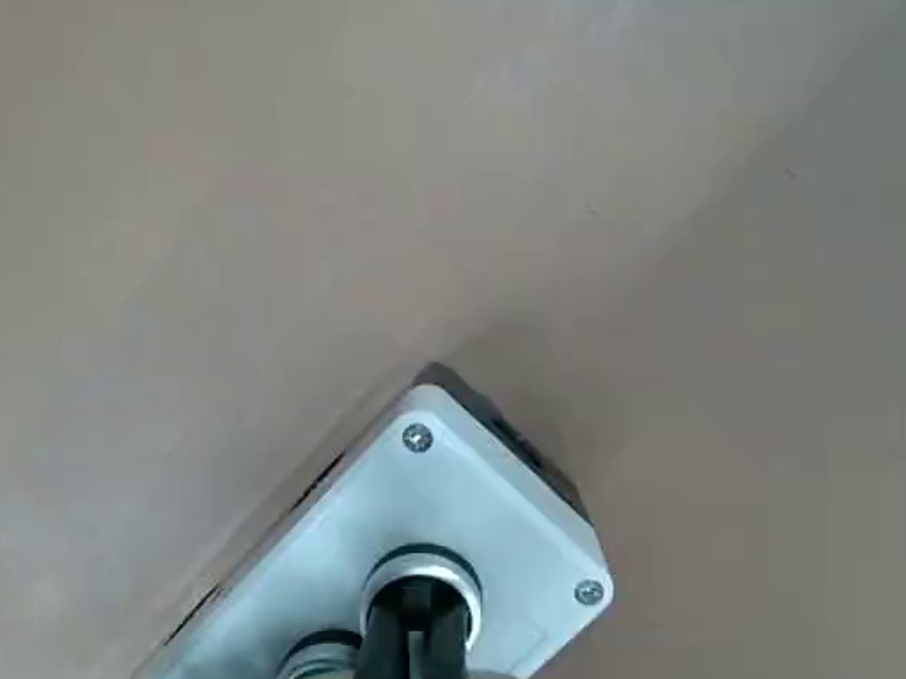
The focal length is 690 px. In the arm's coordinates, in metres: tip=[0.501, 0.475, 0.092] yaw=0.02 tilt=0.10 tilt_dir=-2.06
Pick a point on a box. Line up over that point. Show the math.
Box: pixel (484, 497)
Spot straight below the gripper: (449, 505)
Offset right in the picture: about 0.015 m
Offset up in the picture: about 0.028 m
Picture right, in the arm's axes = (cos(yaw), sin(yaw)) = (cos(0.02), sin(0.02)) = (1.000, 0.020)
Picture up, in the arm's axes = (-sin(yaw), cos(yaw)) = (-0.020, 1.000)
Move = offset right * picture right + offset up * picture up = 0.015 * (1.000, 0.020) + 0.028 * (-0.020, 1.000) = (0.014, 0.028) m
Goal = tip + move = (0.501, 0.475) + (0.014, 0.028) = (0.515, 0.503) m
Length of the move = sqrt(0.014^2 + 0.028^2) = 0.031 m
Lined up to begin with (within 0.02 m)? 0.031 >= 0.02, so no
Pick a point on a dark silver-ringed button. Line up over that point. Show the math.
Dark silver-ringed button: pixel (445, 577)
Spot straight below the gripper: (449, 505)
Offset right in the picture: about 0.005 m
Offset up in the picture: about 0.011 m, after correcting for the viewing angle (in raw pixels, the point is below the landing spot)
Picture right, in the arm's axes = (cos(yaw), sin(yaw)) = (cos(0.02), sin(0.02)) = (1.000, 0.020)
Picture up, in the arm's axes = (-sin(yaw), cos(yaw)) = (-0.020, 1.000)
Move = offset right * picture right + offset up * picture up = 0.005 * (1.000, 0.020) + 0.011 * (-0.020, 1.000) = (0.005, 0.011) m
Goal = tip + move = (0.501, 0.475) + (0.005, 0.011) = (0.506, 0.486) m
Length of the move = sqrt(0.005^2 + 0.011^2) = 0.012 m
Lined up to begin with (within 0.02 m)? 0.012 < 0.02, so yes
